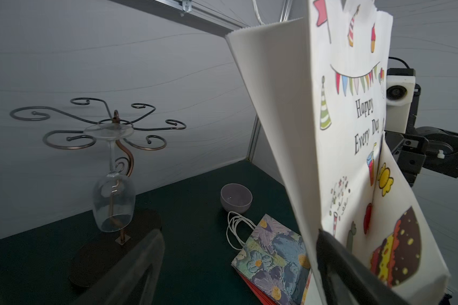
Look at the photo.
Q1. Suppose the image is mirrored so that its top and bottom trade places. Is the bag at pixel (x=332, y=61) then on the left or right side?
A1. Right.

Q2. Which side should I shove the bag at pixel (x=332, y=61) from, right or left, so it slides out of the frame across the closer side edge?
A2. Left.

